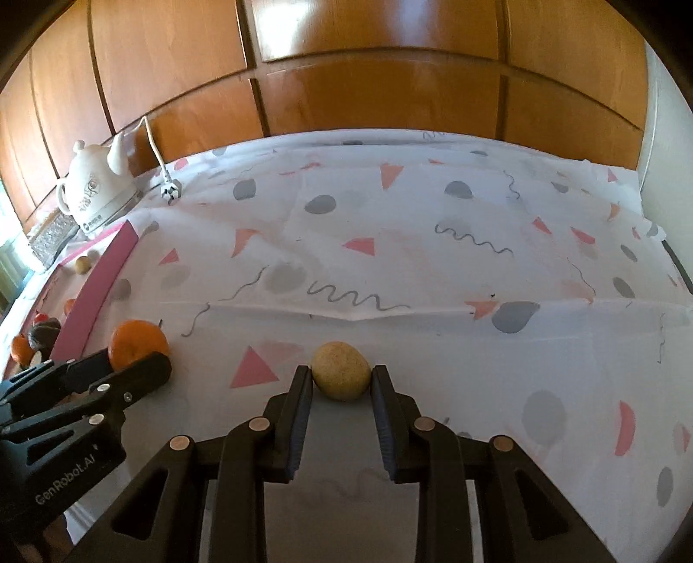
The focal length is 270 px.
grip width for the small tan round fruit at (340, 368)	2.4 cm
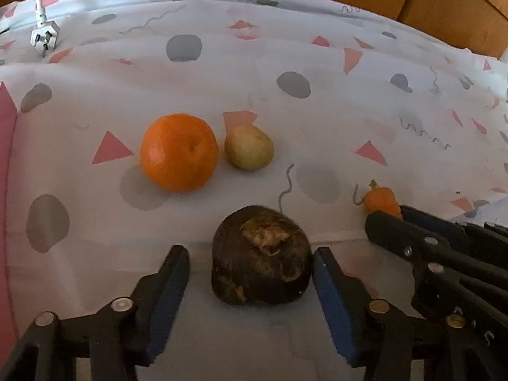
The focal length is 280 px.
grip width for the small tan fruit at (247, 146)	2.8 cm
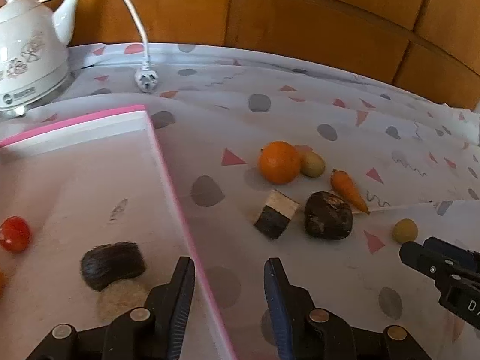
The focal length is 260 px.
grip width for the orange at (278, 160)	4.0 cm
